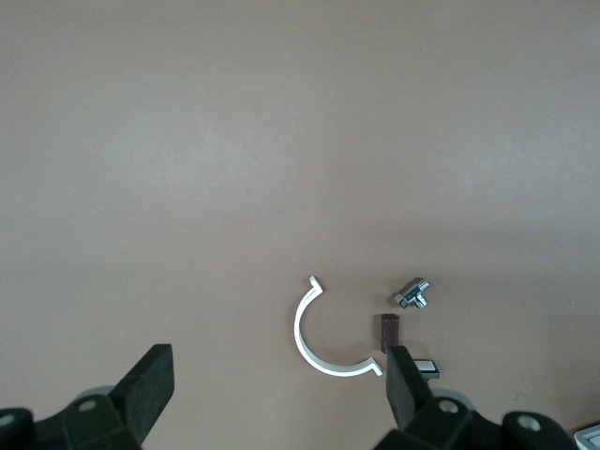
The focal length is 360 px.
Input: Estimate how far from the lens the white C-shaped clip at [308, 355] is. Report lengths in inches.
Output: Maybe 23.9 in.
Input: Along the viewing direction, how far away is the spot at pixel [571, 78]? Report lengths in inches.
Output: Roughly 22.4 in.
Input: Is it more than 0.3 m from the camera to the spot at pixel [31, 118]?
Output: Yep
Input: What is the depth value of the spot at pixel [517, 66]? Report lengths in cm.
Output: I'd estimate 56.9 cm.
